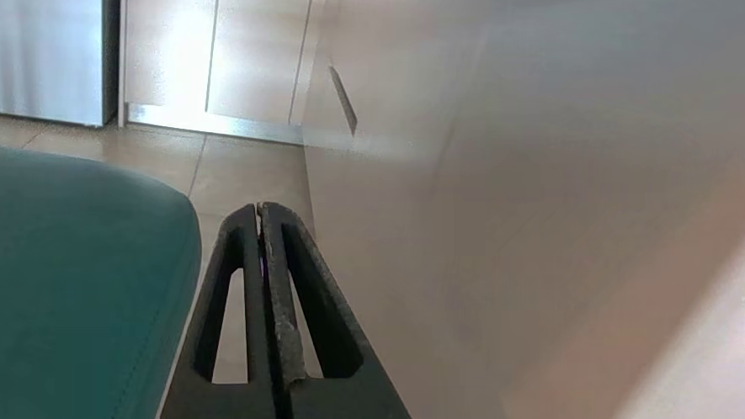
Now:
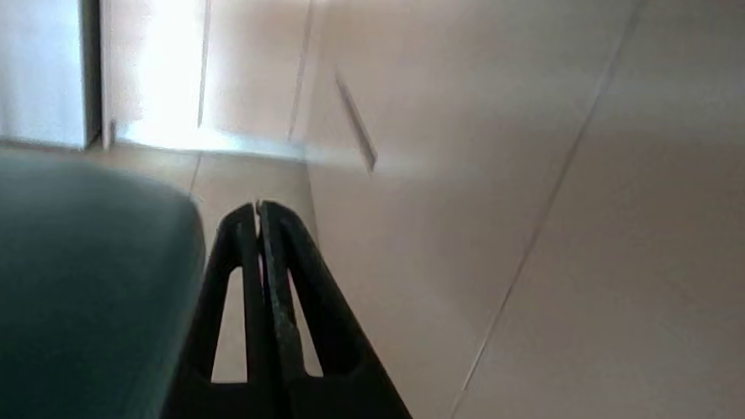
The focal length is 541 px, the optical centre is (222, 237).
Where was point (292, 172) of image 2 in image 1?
[290, 154]
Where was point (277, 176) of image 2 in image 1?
[276, 158]
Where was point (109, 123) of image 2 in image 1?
[124, 105]
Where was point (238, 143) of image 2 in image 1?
[242, 127]
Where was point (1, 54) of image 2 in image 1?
[28, 39]
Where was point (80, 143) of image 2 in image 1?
[97, 122]
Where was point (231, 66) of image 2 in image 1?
[237, 54]
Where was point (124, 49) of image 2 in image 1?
[140, 37]
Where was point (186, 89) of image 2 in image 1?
[195, 75]
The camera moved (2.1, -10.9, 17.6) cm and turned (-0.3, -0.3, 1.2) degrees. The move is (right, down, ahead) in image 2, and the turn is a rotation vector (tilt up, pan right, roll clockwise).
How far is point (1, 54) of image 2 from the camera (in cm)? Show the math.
In image 1: (28, 39)
Lens distortion: small
Without the rotation = (28, 39) rotated by (0.3, 0.3, -1.2) degrees = (27, 40)
Parallax in x = 27 − 1 = 26 px
Pixels from centre = 27 − 222 = -195 px
Depth = (focal length × move right − pixels from centre × move ahead) / parallax = (541 × 2.1 − (-195) × 17.6) / 26 = (1136.1 − (-3432)) / 26 = 4568.1 / 26 = 175.7 cm
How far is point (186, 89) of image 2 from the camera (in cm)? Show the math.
In image 1: (195, 75)
Lens distortion: small
Without the rotation = (195, 75) rotated by (0.3, 0.3, -1.2) degrees = (194, 73)
Parallax in y = 73 − 89 = -16 px
Pixels from centre = 73 − 237 = -164 px
Depth = (focal length × move down − pixels from centre × move ahead) / parallax = (541 × (-10.9) − (-164) × 17.6) / (-16) = (-5896.9 − (-2886.4)) / (-16) = -3010.5 / (-16) = 188.2 cm
